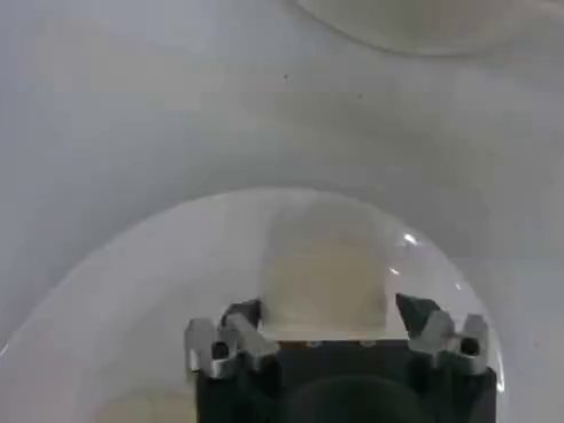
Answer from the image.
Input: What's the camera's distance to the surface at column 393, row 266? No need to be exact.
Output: The surface at column 393, row 266 has a depth from the camera of 0.23 m.
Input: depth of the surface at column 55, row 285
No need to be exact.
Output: Relative to the camera, the surface at column 55, row 285 sits at a depth of 0.22 m.
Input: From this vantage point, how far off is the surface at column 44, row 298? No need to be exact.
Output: As far as I can tell, the surface at column 44, row 298 is 0.21 m from the camera.
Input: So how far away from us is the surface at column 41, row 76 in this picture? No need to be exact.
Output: Along the camera's viewing axis, the surface at column 41, row 76 is 0.22 m out.
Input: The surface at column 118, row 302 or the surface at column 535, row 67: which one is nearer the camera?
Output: Between the surface at column 118, row 302 and the surface at column 535, row 67, the one that comes first in depth is the surface at column 118, row 302.
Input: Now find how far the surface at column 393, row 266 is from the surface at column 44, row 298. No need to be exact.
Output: As the crow flies, the surface at column 44, row 298 to the surface at column 393, row 266 is 0.20 m.
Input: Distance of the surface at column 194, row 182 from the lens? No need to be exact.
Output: The surface at column 194, row 182 is at a depth of 0.23 m.
